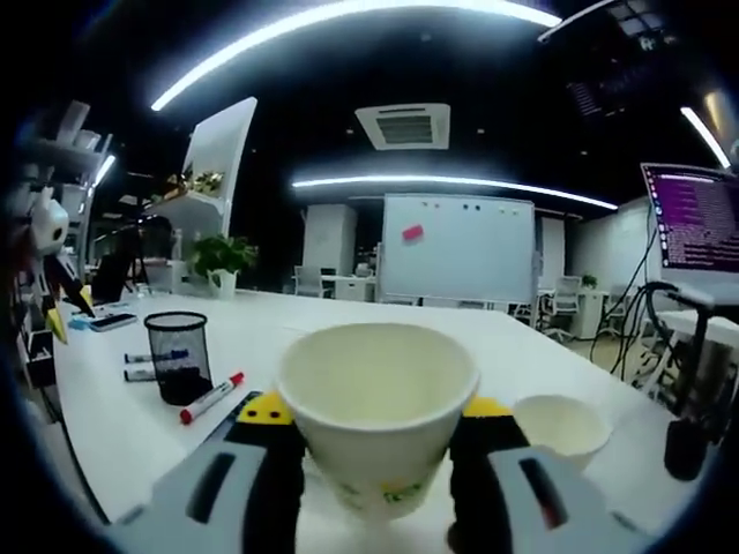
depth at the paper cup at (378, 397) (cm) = 11.1
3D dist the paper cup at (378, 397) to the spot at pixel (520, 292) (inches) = 53.1
